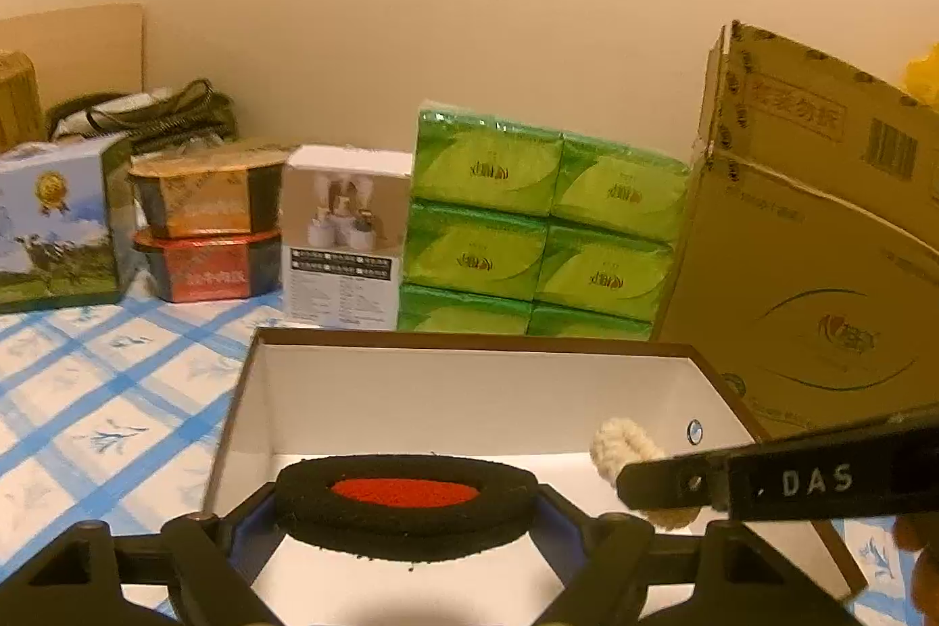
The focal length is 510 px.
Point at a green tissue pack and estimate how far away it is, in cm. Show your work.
Position in the image: (457, 247)
Endpoints: (406, 241), (541, 261)
Apparent size = √((541 - 406)² + (261 - 241)²) = 136 px
Real size ≈ 12.9 cm
Distance from the camera = focal length × real size / apparent size = 510 × 12.9 / 136 = 48.4 cm
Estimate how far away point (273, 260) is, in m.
0.592
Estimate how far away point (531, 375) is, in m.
0.363
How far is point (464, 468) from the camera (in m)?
0.161
